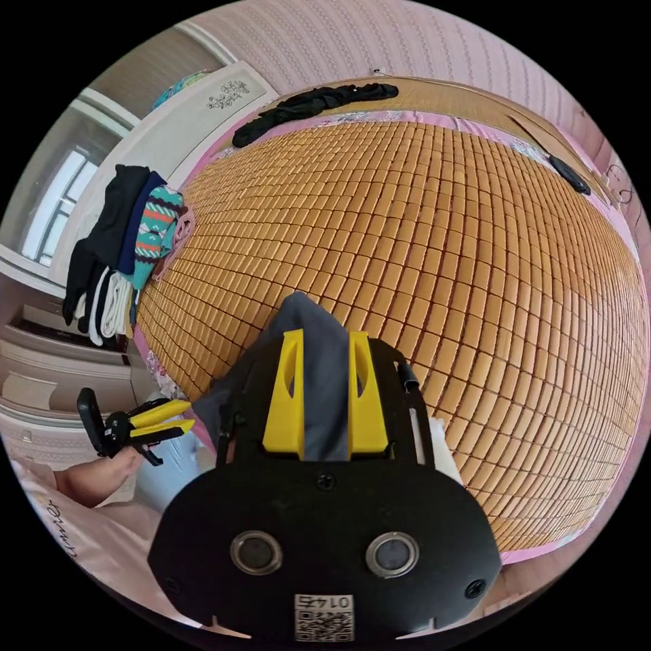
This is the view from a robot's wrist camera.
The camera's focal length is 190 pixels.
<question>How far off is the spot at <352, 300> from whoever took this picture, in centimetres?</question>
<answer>approximately 26.7 cm</answer>
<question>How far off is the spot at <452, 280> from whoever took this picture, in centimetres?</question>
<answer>approximately 22.2 cm</answer>
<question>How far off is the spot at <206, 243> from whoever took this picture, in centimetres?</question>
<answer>approximately 42.9 cm</answer>
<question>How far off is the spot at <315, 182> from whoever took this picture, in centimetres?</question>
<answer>approximately 34.6 cm</answer>
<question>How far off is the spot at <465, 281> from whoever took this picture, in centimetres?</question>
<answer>approximately 21.3 cm</answer>
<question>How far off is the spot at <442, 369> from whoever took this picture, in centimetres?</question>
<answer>approximately 20.4 cm</answer>
